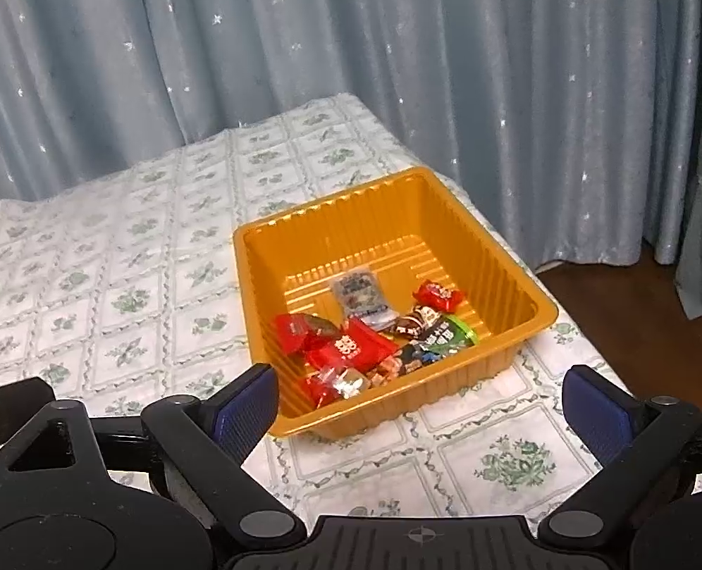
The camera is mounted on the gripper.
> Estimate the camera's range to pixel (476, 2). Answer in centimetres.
91.4 centimetres
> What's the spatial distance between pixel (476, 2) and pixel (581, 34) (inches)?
14.1 inches
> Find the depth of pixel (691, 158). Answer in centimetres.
118.5 centimetres
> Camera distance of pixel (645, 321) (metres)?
1.323 metres
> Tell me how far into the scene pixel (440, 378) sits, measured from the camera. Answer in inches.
14.3 inches
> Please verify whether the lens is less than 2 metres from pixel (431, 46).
yep
